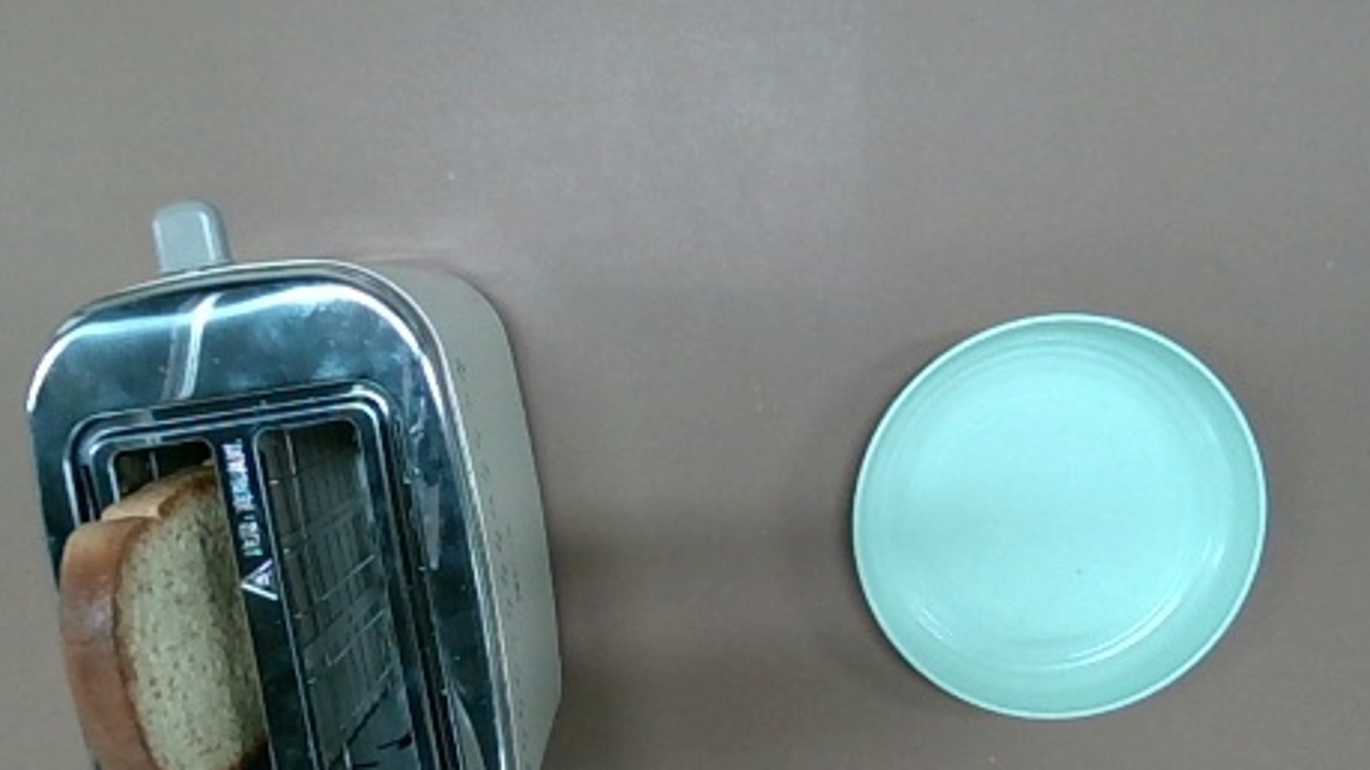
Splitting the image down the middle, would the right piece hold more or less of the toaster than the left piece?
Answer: Less.
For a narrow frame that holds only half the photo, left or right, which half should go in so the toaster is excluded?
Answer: Right.
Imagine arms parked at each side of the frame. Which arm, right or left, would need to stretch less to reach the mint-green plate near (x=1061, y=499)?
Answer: Right.
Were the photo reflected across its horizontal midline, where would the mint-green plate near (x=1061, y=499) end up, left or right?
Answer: Right.
